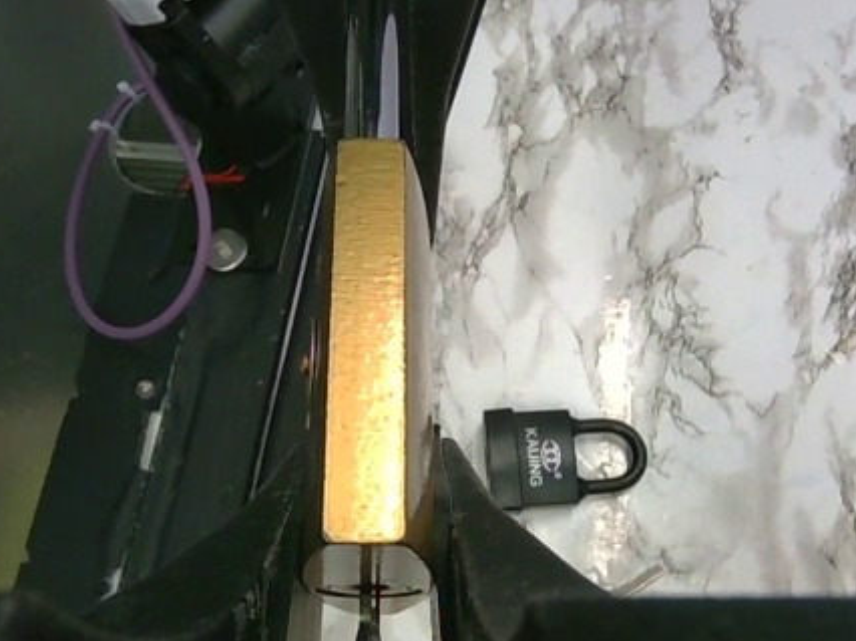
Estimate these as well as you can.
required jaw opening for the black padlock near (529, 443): 0.050 m
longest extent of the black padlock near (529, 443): 0.088 m
